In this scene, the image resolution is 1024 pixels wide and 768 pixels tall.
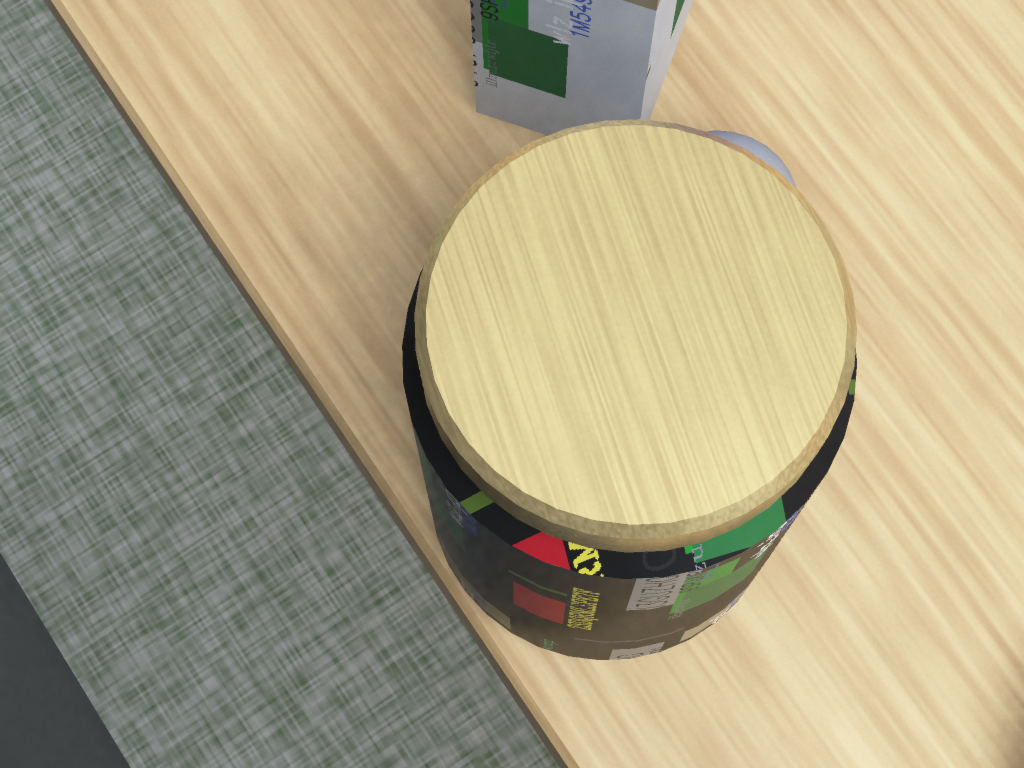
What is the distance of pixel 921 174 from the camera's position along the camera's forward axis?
17.52 inches

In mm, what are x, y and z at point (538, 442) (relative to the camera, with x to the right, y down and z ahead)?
(4, 10, 294)

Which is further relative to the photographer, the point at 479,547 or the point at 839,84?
the point at 839,84

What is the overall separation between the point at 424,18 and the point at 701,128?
0.249 feet

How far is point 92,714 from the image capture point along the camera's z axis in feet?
3.80

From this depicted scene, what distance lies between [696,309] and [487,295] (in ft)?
0.12

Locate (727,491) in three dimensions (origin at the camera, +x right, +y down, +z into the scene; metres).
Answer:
(0.035, 0.017, 0.292)

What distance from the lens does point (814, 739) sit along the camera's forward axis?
0.41 m

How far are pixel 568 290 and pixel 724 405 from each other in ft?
0.11

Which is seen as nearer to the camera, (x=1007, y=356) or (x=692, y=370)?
(x=692, y=370)

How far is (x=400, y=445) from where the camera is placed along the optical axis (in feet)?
1.40

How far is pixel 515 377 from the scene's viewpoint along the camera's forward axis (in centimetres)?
29.8

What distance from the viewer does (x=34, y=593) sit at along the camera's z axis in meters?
1.21

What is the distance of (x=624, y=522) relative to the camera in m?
0.29

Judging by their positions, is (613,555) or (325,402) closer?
(613,555)

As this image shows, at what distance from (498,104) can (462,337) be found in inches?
6.05

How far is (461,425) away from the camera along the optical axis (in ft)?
0.97
